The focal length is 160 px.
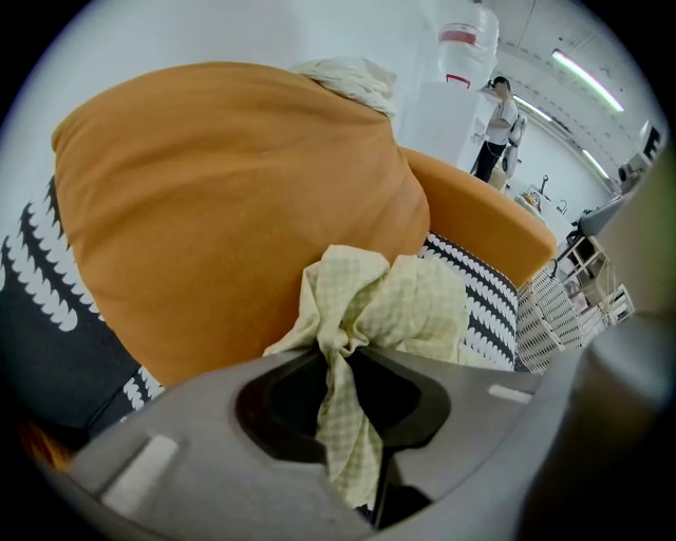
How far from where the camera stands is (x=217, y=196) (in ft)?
0.234

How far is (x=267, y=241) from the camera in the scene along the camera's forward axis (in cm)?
9.0

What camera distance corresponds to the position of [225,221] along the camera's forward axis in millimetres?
75

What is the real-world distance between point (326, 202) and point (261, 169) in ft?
0.172

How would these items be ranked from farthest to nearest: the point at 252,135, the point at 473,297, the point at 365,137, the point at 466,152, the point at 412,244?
1. the point at 466,152
2. the point at 473,297
3. the point at 412,244
4. the point at 365,137
5. the point at 252,135

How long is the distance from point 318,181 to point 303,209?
2.9cm

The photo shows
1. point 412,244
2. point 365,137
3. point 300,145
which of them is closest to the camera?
point 300,145

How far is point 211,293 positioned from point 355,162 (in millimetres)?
162

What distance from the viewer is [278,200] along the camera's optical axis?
3.68 inches

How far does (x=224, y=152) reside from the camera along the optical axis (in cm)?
7.1

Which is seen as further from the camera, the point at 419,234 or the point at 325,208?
the point at 419,234

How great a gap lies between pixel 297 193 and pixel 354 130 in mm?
120

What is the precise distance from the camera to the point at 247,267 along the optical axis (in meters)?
0.083

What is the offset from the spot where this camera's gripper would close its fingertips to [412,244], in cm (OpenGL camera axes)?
(10.7, 8.7, -11.3)

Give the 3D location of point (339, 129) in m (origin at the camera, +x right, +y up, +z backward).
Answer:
(0.004, 0.138, -0.130)

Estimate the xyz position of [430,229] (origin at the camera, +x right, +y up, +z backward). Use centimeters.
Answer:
(24.8, 9.7, -37.6)

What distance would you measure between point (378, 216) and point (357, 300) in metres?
0.102

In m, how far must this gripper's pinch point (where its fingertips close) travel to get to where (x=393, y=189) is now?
0.182

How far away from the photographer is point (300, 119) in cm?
10.1

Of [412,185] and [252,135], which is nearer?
[252,135]

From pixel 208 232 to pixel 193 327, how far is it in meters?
0.050

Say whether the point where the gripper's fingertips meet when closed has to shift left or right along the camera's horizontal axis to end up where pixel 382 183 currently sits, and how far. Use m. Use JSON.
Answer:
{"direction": "right", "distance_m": 0.047}

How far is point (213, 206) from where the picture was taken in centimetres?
7.1

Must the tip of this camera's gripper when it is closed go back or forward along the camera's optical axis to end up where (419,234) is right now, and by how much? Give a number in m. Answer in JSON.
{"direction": "forward", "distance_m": 0.138}

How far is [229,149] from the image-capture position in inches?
2.86

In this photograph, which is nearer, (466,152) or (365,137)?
(365,137)

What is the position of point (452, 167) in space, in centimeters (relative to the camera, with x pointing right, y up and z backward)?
(29.4, 25.0, -30.9)
